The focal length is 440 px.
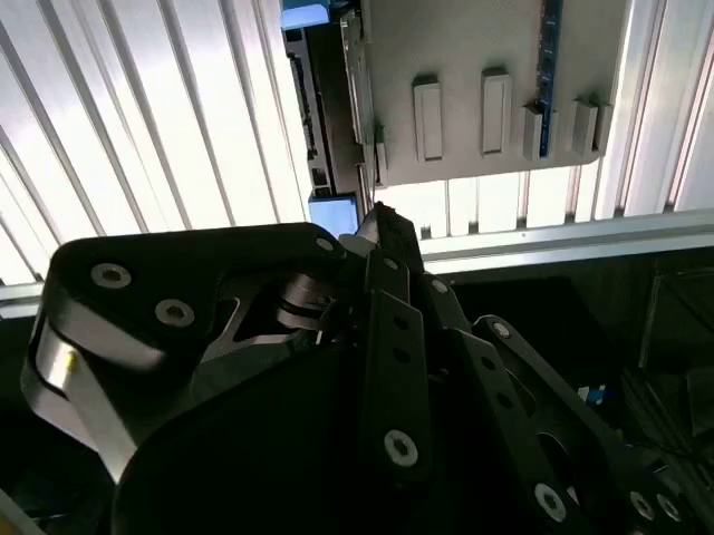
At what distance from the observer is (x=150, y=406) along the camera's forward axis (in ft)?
0.239

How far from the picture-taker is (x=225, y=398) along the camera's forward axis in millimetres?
70

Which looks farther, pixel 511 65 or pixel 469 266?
pixel 469 266

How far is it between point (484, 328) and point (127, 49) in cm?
31.2

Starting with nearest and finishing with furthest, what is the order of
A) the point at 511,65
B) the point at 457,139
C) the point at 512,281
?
the point at 511,65 → the point at 457,139 → the point at 512,281

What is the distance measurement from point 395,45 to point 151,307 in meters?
0.268

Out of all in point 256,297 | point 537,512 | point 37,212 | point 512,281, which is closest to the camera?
point 537,512

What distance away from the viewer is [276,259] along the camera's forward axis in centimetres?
10.4

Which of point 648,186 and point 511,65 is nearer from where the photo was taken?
point 511,65

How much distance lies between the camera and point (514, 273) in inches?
52.75

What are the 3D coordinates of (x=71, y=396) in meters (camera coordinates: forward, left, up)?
(0.078, 0.051, -0.024)

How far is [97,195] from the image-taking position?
362 mm

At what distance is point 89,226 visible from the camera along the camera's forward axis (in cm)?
37.8

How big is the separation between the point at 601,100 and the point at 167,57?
0.303 meters

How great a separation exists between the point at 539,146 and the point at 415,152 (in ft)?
0.280

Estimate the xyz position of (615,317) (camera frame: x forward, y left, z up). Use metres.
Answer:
(1.413, -0.836, -0.171)

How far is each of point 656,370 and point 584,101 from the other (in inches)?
54.30

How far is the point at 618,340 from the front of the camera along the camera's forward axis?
1.444 m

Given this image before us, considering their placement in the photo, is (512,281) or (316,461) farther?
(512,281)

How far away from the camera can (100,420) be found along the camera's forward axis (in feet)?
0.238

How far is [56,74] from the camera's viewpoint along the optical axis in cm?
31.1

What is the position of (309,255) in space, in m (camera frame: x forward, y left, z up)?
(0.110, 0.011, 0.002)

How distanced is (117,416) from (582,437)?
0.308 ft
